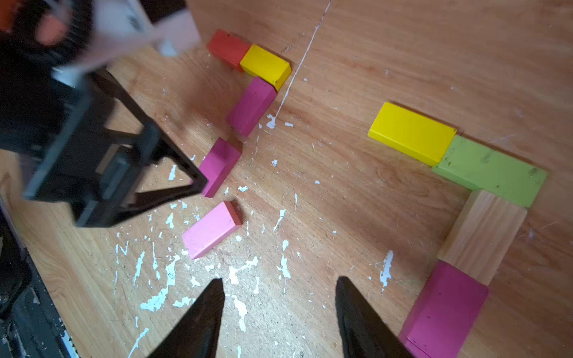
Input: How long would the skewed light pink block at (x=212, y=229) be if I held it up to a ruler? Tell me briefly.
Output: around 0.067 meters
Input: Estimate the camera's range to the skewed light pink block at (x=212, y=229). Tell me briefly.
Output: The camera is 0.214 meters from the skewed light pink block at (x=212, y=229).
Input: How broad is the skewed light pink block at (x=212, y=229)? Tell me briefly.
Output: Just about 0.032 meters.
